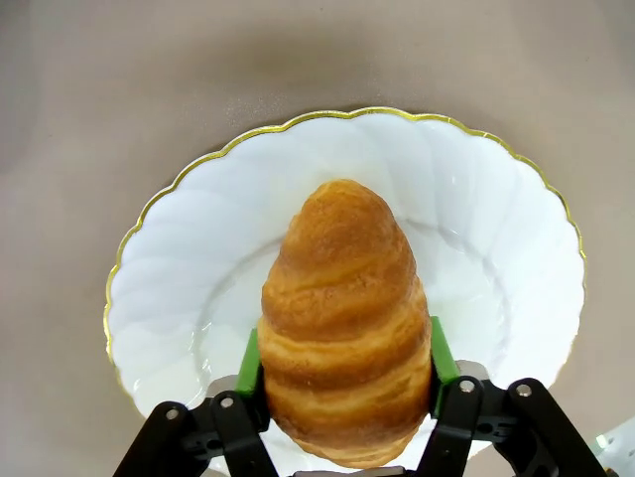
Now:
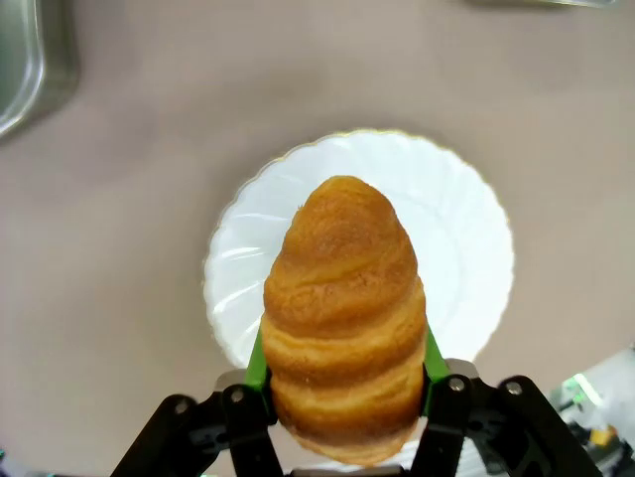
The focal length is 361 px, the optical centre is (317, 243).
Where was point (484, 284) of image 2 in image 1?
[529, 364]
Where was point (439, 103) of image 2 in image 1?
[516, 76]
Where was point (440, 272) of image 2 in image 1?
[472, 350]
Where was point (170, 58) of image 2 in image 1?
out of view
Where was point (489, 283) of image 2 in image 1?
[535, 362]
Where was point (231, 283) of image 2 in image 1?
[141, 347]
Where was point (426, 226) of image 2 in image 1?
[466, 286]
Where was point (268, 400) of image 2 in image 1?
on the gripper
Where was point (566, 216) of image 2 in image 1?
out of view
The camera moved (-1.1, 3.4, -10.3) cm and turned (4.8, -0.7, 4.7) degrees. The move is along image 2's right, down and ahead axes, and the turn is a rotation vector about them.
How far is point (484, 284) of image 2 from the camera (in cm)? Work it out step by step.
Same point in image 1: (529, 364)
Lens distortion: too large to triangulate
Depth ≈ 25.2 cm
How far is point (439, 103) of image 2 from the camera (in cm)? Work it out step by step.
Same point in image 1: (516, 76)
Lens distortion: too large to triangulate
Depth ≈ 21.2 cm
